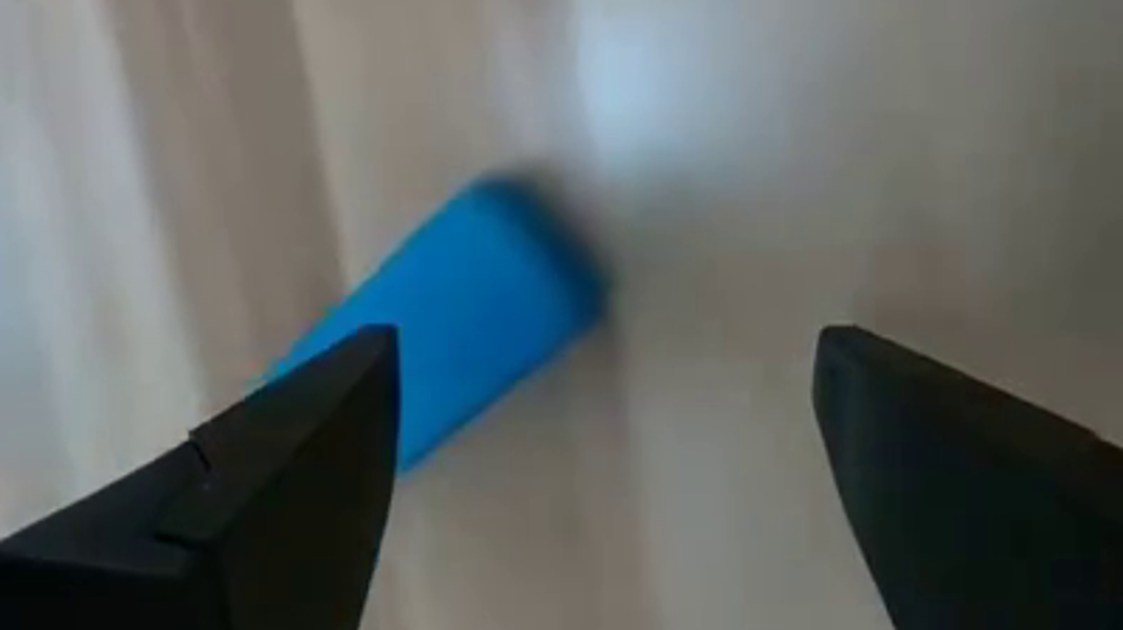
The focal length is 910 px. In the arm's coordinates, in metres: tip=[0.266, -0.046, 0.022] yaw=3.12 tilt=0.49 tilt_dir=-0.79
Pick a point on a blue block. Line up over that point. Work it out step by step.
Blue block: pixel (446, 324)
Where the gripper would land: (646, 352)
Error right in the image: about -0.025 m
Error up in the image: about 0.004 m
Image right, in the arm's axes = (cos(yaw), sin(yaw)) = (cos(3.12), sin(3.12)) = (-1.000, 0.022)
Image up, in the arm's axes = (-sin(yaw), cos(yaw)) = (-0.022, -1.000)
Move = error right * image right + error up * image up = -0.025 * (-1.000, 0.022) + 0.004 * (-0.022, -1.000) = (0.025, -0.005) m
Goal = tip + move = (0.266, -0.046) + (0.025, -0.005) = (0.291, -0.051) m
Distance to move = sqrt(0.025^2 + (-0.005)^2) = 0.025 m
Lined up to begin with (within 0.02 m)? 0.025 >= 0.02, so no
